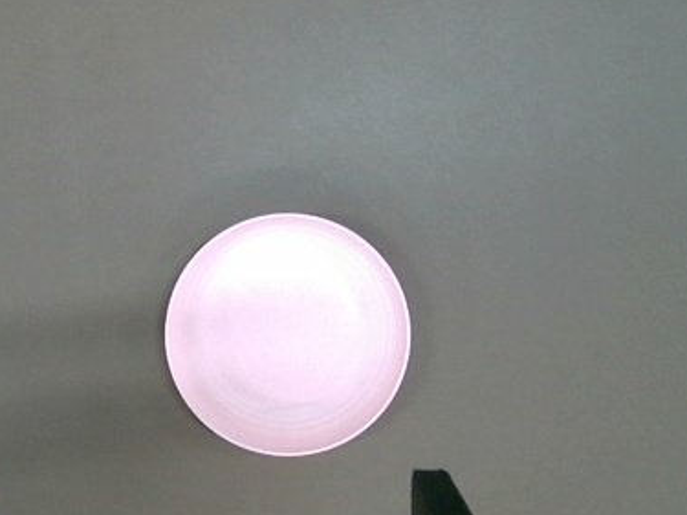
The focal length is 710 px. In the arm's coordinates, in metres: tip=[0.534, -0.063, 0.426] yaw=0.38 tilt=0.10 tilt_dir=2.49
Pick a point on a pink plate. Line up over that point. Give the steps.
Pink plate: at (288, 310)
Where the gripper would land: (257, 281)
Gap right in the image ≈ 0.025 m
Gap up in the image ≈ -0.024 m
Image right, in the arm's axes = (cos(yaw), sin(yaw)) = (cos(0.38), sin(0.38)) = (0.929, 0.371)
Image up, in the arm's axes = (-sin(yaw), cos(yaw)) = (-0.371, 0.929)
Move = gap right · image right + gap up · image up = 0.025 · (0.929, 0.371) + (-0.024) · (-0.371, 0.929) = (0.032, -0.013) m
New position = tip + move = (0.534, -0.063) + (0.032, -0.013) = (0.566, -0.076) m
Distance to move = √(0.032² + (-0.013)²) = 0.035 m
Lined up before the move (within 0.02 m)? 0.035 ≥ 0.02, so no
